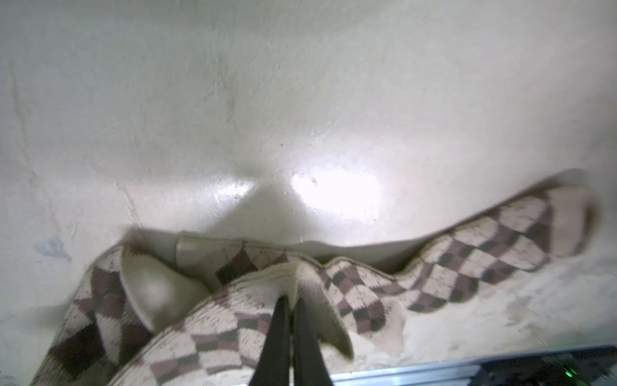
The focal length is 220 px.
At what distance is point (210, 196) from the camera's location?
0.118 meters

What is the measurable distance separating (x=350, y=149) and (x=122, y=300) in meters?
0.153

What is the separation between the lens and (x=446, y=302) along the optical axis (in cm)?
17.5

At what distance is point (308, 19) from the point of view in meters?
0.088

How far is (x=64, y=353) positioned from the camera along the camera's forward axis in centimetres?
12.8

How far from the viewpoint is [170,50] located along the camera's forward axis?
87mm

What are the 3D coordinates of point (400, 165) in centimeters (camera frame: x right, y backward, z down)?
(5.8, -12.2, -1.2)

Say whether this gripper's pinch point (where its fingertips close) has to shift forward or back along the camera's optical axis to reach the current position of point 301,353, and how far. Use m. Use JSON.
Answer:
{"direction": "back", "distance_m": 0.031}

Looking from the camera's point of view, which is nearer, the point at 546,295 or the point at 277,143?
the point at 277,143

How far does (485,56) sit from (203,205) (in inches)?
6.18

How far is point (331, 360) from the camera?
19.5 centimetres

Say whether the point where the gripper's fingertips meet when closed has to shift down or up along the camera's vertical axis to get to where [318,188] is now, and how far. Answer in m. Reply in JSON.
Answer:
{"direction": "up", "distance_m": 0.050}

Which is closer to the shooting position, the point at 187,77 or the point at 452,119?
the point at 187,77

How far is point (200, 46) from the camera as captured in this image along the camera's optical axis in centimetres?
8.8

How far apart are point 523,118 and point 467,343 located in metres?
0.219

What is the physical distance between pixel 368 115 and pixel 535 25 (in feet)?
0.267

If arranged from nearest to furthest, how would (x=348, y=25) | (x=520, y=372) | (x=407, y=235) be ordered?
(x=348, y=25) → (x=407, y=235) → (x=520, y=372)

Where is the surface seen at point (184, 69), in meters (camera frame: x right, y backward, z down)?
(-0.048, -0.091, -0.046)

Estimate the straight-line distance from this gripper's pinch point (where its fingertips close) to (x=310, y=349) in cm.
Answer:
3.0

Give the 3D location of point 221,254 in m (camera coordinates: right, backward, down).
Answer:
(-0.047, -0.131, 0.038)

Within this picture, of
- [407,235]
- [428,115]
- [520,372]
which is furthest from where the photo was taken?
[520,372]

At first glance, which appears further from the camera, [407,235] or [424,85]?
[407,235]

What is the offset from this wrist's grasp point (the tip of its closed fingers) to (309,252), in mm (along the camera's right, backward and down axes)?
(7, -47, -11)

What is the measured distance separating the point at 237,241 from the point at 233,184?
1.43 inches

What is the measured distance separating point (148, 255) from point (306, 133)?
114 millimetres

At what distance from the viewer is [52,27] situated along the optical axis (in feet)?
0.264

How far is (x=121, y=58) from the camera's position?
0.285 feet
